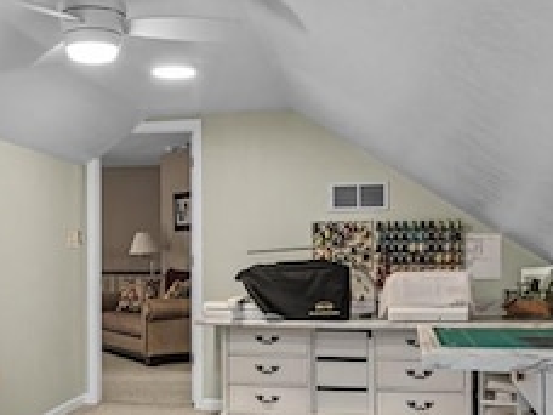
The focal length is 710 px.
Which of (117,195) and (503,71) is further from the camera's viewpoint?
(117,195)

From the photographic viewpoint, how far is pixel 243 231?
536cm

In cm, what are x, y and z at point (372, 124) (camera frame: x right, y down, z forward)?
(48, -42, 393)

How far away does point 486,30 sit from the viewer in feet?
5.99

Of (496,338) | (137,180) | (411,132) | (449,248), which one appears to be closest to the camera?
(496,338)

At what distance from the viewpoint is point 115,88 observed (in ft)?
14.7

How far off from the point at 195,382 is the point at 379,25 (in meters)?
3.64

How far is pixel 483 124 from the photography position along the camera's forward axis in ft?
8.67

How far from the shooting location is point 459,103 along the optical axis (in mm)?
2561

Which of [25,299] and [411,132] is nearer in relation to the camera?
[411,132]

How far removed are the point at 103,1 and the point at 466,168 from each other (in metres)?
1.87

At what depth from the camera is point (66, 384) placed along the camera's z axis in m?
4.87

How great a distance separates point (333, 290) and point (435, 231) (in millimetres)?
916

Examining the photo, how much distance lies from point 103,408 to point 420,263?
252 cm

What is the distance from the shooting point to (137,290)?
828 centimetres

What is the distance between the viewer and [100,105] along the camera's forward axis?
15.1ft

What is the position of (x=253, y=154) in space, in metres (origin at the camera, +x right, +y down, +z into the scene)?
(-0.20, -0.39, 5.37)

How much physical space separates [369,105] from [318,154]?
6.04 ft

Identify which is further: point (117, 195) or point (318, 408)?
point (117, 195)

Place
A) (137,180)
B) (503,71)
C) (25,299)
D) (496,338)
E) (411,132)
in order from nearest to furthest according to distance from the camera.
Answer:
1. (503,71)
2. (496,338)
3. (411,132)
4. (25,299)
5. (137,180)

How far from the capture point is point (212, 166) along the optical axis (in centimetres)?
539

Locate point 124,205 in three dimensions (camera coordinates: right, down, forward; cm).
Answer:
(-203, -2, 920)

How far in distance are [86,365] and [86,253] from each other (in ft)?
2.81
